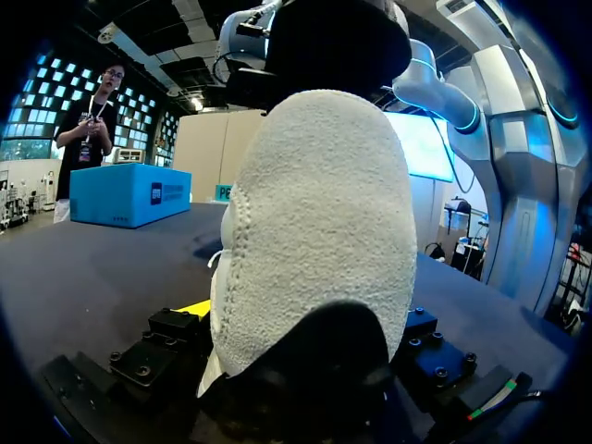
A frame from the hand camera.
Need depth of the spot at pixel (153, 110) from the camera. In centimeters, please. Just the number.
418.4
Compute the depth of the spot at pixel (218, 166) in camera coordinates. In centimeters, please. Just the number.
228.0
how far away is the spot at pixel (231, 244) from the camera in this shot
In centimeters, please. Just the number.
6.3
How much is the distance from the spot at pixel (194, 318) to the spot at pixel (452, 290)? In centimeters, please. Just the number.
29.4
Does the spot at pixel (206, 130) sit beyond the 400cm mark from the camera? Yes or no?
No.
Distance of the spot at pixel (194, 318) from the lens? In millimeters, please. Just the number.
82
